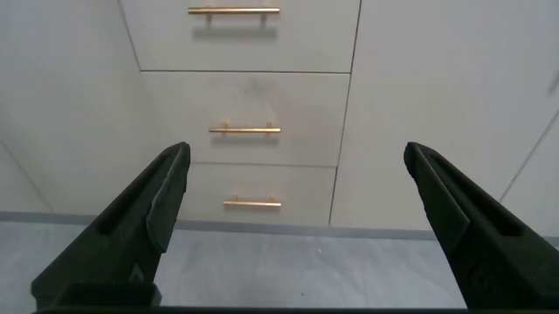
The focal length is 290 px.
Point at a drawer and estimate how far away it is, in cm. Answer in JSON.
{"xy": [298, 40], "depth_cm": 47.1}
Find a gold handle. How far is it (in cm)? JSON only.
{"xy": [233, 201], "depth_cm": 77.6}
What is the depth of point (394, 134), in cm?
58.6
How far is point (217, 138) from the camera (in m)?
0.612
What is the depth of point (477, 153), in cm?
60.6
